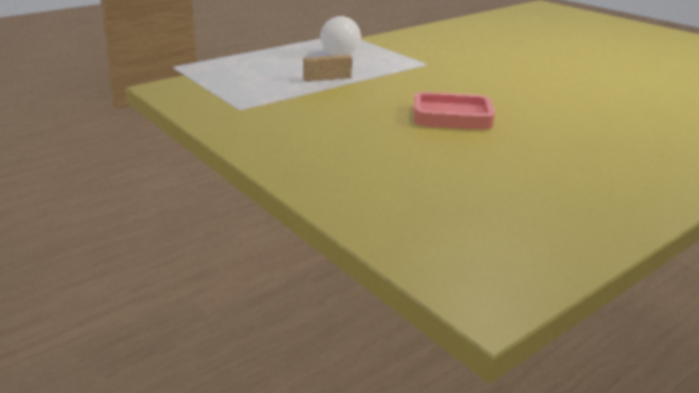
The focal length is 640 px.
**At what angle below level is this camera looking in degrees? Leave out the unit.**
30

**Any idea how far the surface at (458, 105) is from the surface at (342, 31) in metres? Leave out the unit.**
0.278

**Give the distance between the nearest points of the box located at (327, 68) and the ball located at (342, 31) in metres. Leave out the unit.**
0.071

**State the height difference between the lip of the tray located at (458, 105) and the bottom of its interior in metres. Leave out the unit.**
0.012

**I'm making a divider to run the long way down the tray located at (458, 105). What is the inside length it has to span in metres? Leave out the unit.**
0.093

